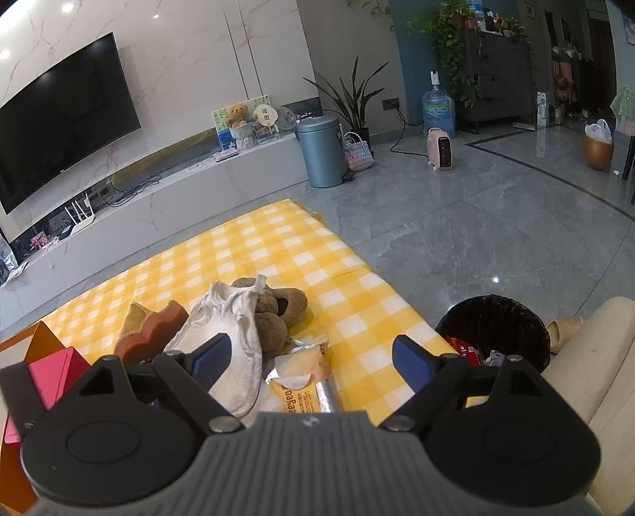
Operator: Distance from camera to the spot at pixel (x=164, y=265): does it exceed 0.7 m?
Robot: No.
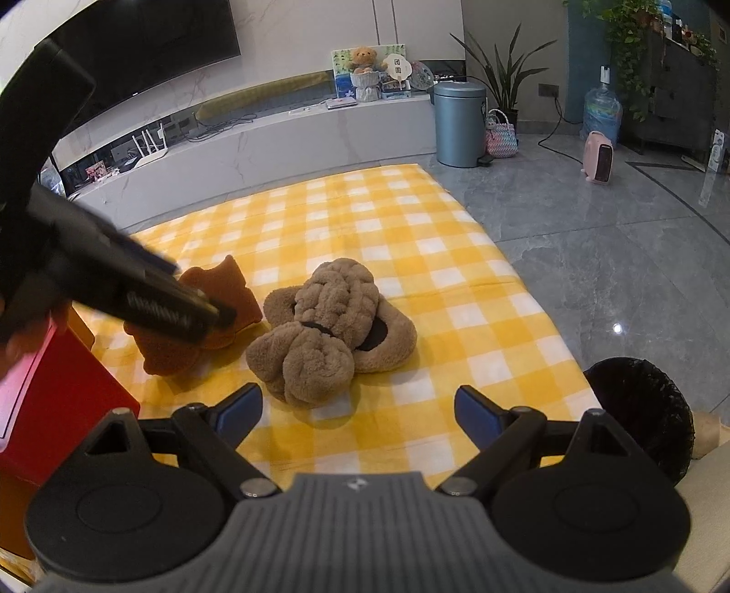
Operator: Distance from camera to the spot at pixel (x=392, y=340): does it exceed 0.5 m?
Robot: No.
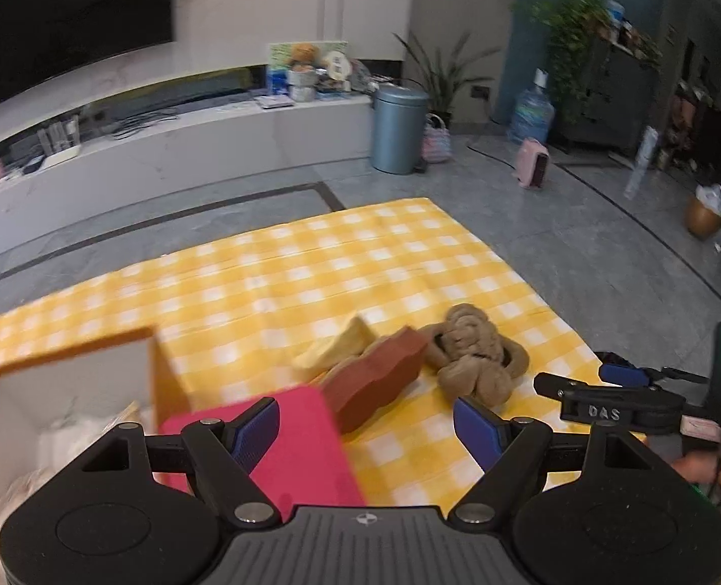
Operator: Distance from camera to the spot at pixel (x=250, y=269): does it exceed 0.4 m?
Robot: Yes.
